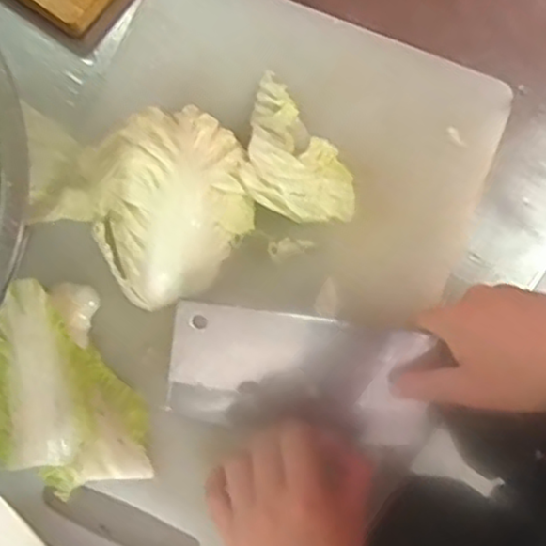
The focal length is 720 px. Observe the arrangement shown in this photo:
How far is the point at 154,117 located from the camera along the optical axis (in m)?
0.540

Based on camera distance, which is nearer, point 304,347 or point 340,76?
point 304,347

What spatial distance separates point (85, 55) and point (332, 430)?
36.9cm

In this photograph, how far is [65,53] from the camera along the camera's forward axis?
1.981ft

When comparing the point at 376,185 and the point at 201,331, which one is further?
the point at 376,185

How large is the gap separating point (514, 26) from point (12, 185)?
43.2 centimetres

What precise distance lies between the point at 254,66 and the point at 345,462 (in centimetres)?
32.3

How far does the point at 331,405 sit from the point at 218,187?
7.03 inches

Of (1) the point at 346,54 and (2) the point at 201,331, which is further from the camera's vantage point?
(1) the point at 346,54

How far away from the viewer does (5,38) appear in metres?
0.606

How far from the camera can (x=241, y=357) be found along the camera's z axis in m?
0.514

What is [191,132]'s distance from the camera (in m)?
0.528

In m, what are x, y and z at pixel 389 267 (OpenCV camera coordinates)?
(0.090, -0.004, 0.565)

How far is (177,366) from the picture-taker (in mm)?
520

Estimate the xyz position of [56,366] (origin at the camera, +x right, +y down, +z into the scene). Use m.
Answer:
(-0.156, 0.067, 0.515)

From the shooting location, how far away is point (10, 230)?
0.459m

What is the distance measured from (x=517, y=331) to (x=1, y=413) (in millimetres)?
361

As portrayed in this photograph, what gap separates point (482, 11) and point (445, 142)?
12.6cm

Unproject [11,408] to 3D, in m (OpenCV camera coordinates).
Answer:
(-0.191, 0.099, 0.520)

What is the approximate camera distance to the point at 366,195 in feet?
1.896

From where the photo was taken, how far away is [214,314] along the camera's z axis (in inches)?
19.73
